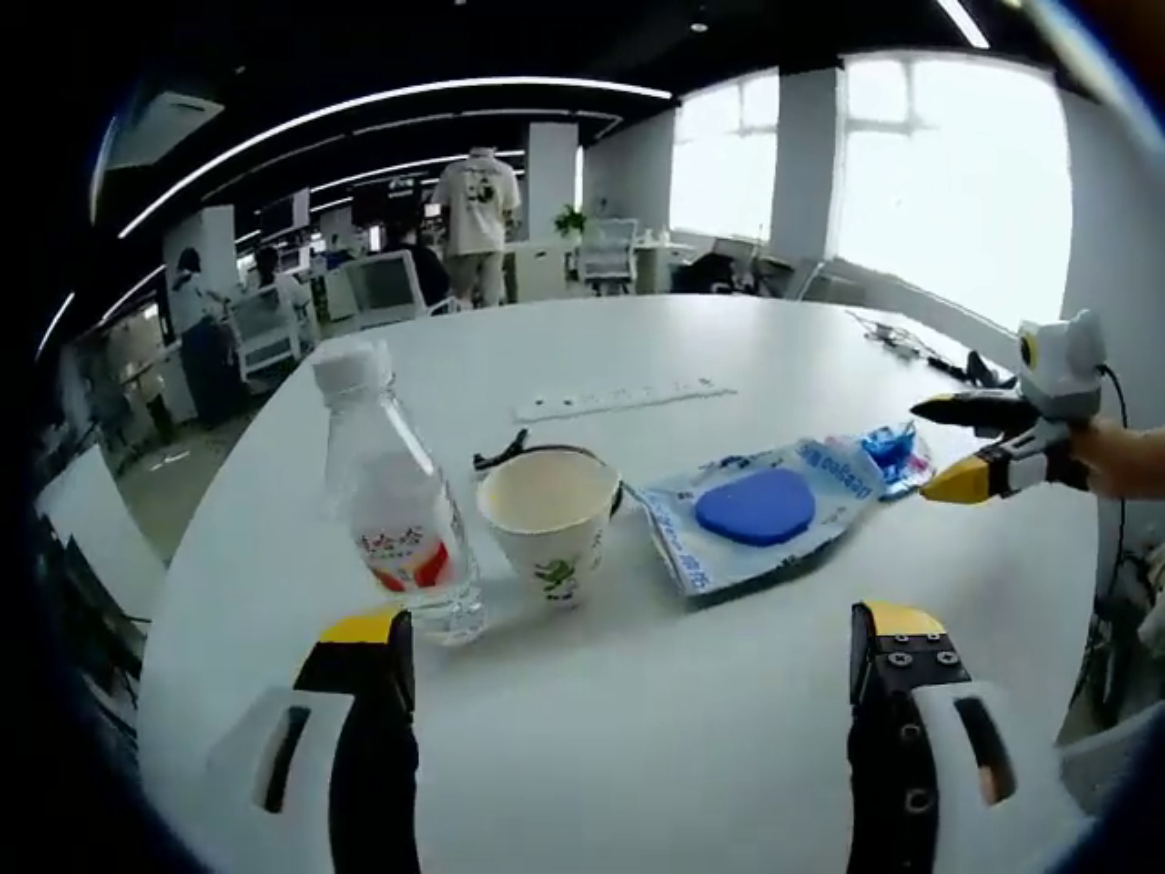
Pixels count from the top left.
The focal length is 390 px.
**Question:** First claim: the paper cup is closer to the camera than the white power strip. Second claim: the white power strip is closer to the camera than the paper cup. Which should be accepted, the first claim or the second claim?
**Answer:** The first claim

**Question:** Suppose we store range-from-camera for the paper cup and the white power strip. Which gets the maximum of the two ranges, the white power strip or the paper cup?
**Answer:** The white power strip

